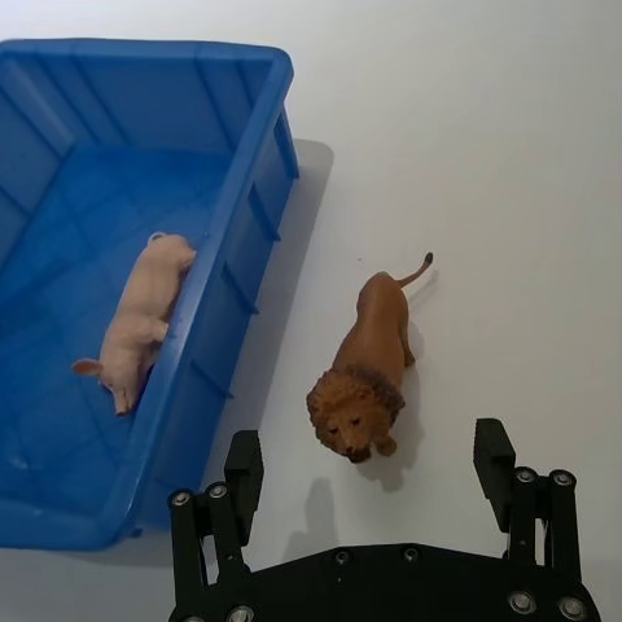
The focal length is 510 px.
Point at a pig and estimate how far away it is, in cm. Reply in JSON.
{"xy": [138, 329], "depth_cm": 23.3}
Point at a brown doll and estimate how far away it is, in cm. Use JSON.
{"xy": [357, 401], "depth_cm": 17.5}
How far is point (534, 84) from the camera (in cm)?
33.3
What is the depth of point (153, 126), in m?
0.313
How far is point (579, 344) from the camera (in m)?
0.248
